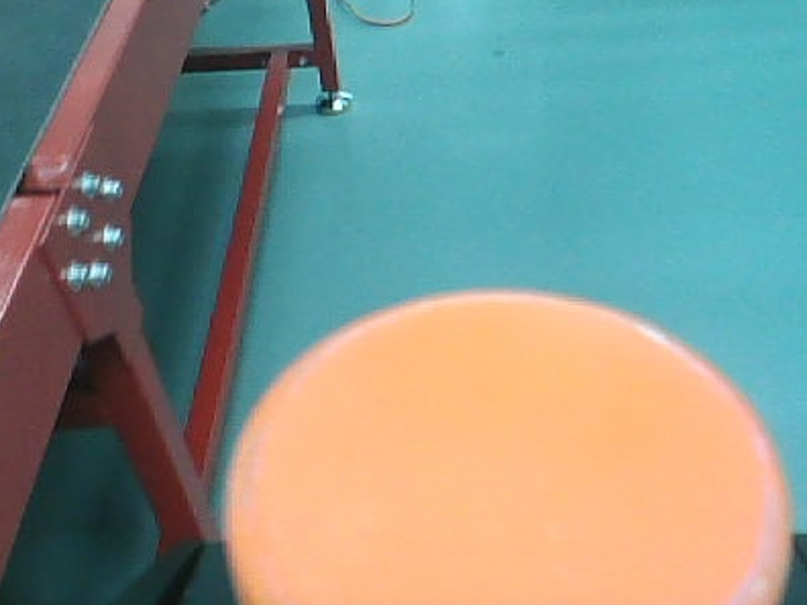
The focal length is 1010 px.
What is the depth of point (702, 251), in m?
1.765
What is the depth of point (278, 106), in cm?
194.1
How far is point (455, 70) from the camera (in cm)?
223.2
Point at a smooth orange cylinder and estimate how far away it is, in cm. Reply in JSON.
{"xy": [508, 485], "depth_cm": 8.9}
